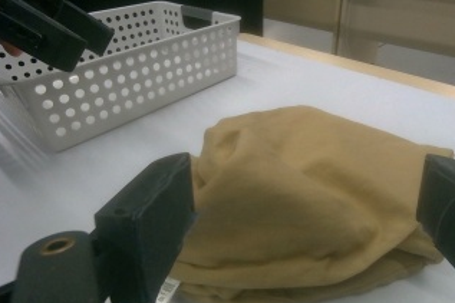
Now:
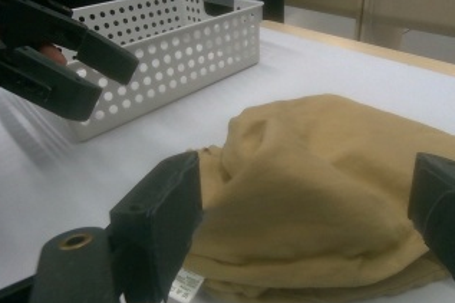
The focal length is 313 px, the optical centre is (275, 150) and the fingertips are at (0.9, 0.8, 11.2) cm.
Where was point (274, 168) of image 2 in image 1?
[245, 175]
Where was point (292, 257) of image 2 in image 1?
[263, 259]
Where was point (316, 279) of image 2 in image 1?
[287, 279]
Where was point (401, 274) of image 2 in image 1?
[366, 273]
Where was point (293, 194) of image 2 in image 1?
[263, 199]
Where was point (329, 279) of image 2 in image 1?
[299, 279]
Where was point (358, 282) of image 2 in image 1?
[325, 281]
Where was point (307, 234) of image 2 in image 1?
[278, 237]
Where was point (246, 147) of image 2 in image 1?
[220, 155]
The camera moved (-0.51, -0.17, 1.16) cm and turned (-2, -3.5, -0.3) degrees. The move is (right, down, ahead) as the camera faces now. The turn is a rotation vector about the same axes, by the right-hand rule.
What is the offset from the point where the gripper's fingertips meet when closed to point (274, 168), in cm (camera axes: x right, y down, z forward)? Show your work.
In image 1: (245, 175)
Lens distortion: small
Without the rotation = (245, 175) rotated by (2, 3.5, 0.3) degrees = (264, 164)
Shift in x = 264 - 274 = -10 px
Pixels from centre = 264 - 275 = -11 px
Depth = (focal length * move right - pixels from centre * move ahead) / shift = (313 * (-0.51) - (-11) * 1.16) / (-10) = (-159.63 - (-12.76)) / (-10) = -146.87 / (-10) = 14.7 cm
Right of the camera = (x - centre x) * depth / focal length = (274 - 275) * 14.7 / 313 = 0.0 cm
Down from the camera = (y - centre y) * depth / focal length = (168 - 150) * 14.7 / 313 = 0.8 cm
Offset = (right, down, depth) - fingertips = (0.0, 0.8, 14.7) - (0.9, 0.8, 11.2) = (-0.9, 0.0, 3.5) cm
Is that point where the fingertips would close? no
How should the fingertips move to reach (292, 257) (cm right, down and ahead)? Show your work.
In image 1: (263, 259)
Lens distortion: small
Without the rotation = (263, 259) rotated by (2, 3.5, 0.3) degrees = (282, 247)
Shift in x = 282 - 292 = -10 px
Pixels from centre = 282 - 275 = 7 px
Depth = (focal length * move right - pixels from centre * move ahead) / shift = (313 * (-0.51) - 7 * 1.16) / (-10) = (-159.63 - 8.12) / (-10) = -167.75 / (-10) = 16.8 cm
Right of the camera = (x - centre x) * depth / focal length = (292 - 275) * 16.8 / 313 = 0.9 cm
Down from the camera = (y - centre y) * depth / focal length = (257 - 150) * 16.8 / 313 = 5.7 cm
Offset = (right, down, depth) - fingertips = (0.9, 5.7, 16.8) - (0.9, 0.8, 11.2) = (0.0, 4.9, 5.6) cm
Is that point where the fingertips would close? no
